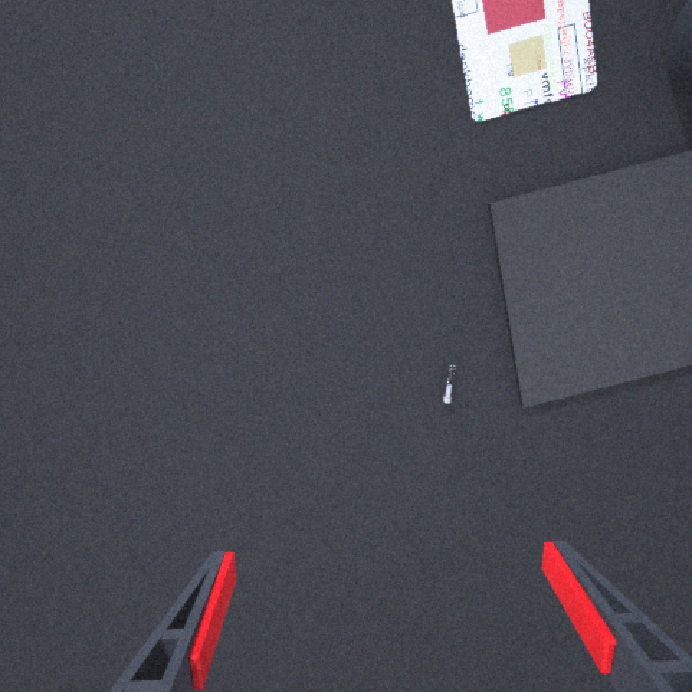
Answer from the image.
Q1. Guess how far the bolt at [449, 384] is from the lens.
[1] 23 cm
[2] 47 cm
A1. 1

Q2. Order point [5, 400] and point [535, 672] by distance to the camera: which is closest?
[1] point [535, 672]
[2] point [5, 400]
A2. 2

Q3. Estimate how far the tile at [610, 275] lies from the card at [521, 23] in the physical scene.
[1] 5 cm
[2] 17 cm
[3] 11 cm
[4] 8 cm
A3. 3

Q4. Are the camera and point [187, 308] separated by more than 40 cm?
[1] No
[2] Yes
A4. 1

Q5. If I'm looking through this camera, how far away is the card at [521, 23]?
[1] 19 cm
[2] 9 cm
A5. 1

